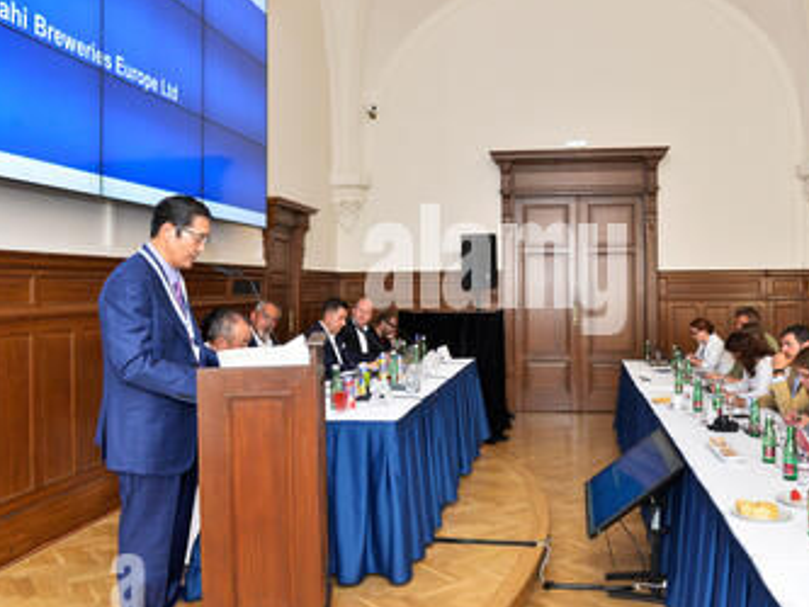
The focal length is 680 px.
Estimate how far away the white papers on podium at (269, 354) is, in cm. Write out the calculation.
Opposite edges: (216, 355), (309, 350)
Real size ≈ 32.9 cm
Size in the image = sqrt((309 - 216)^2 + (355 - 350)^2) = 93 px
Depth = focal length * real size / size in the image = 680 * 32.9 / 93 = 240.6 cm
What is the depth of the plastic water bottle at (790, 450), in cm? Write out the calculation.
Opposite edges: (789, 425), (789, 480)
Real size ≈ 21.3 cm
Size in the image = 480 - 425 = 55 px
Depth = focal length * real size / size in the image = 680 * 21.3 / 55 = 263.3 cm
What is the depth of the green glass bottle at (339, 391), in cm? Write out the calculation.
Opposite edges: (336, 367), (339, 410)
Real size ≈ 22.0 cm
Size in the image = sqrt((339 - 336)^2 + (410 - 367)^2) = 43 px
Depth = focal length * real size / size in the image = 680 * 22.0 / 43 = 347.9 cm
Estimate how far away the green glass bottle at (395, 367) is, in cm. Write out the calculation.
Opposite edges: (393, 350), (394, 387)
Real size ≈ 23.1 cm
Size in the image = sqrt((394 - 393)^2 + (387 - 350)^2) = 37 px
Depth = focal length * real size / size in the image = 680 * 23.1 / 37 = 424.5 cm
